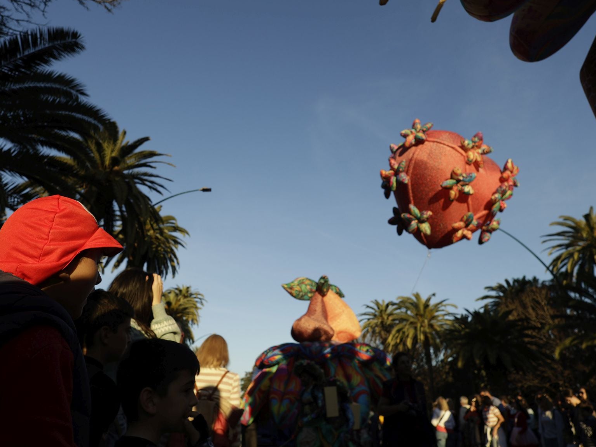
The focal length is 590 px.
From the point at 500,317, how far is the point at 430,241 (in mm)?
24610

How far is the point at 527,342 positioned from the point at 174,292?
18.1 m

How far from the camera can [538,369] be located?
27454mm

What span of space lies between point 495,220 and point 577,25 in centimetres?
459

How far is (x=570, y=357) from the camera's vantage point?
2577cm

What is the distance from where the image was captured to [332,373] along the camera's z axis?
12977 millimetres

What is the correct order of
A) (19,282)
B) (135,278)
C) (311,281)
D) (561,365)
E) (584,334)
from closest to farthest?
(19,282)
(135,278)
(311,281)
(584,334)
(561,365)

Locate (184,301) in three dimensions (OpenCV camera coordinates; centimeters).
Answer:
(-593, 407, 3082)

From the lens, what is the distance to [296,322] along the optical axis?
1414 cm

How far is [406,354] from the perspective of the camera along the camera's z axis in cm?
631

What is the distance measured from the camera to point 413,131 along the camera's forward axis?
650 centimetres

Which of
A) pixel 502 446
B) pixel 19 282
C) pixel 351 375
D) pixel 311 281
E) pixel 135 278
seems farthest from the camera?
pixel 311 281

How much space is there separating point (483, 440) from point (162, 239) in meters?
15.4

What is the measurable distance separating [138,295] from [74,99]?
8.61m

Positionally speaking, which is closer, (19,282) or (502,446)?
(19,282)

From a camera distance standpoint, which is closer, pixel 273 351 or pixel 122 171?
pixel 273 351

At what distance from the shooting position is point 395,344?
121ft

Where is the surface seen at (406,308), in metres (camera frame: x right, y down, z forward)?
(6.65, 5.24, 36.70)

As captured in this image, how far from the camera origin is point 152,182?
739 inches

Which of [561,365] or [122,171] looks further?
[561,365]

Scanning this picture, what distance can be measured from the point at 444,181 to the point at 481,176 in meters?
0.53

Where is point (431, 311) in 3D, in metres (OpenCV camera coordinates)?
(8.10, 5.38, 36.40)

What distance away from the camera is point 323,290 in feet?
51.1
